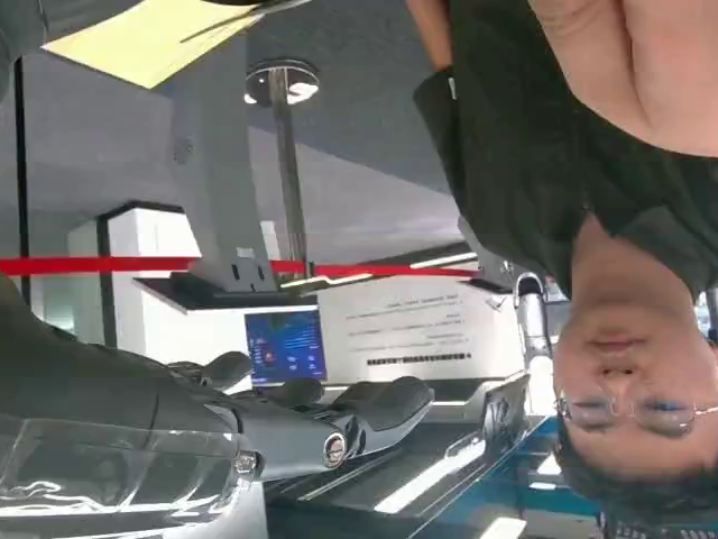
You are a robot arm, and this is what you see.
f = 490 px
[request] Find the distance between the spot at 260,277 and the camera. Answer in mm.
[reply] 1432 mm
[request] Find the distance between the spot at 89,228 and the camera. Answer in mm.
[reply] 3300 mm
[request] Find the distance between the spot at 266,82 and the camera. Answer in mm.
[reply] 1981 mm
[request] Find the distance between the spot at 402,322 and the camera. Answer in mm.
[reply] 6188 mm
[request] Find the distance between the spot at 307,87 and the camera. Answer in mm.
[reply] 2086 mm
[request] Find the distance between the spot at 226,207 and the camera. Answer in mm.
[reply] 1413 mm
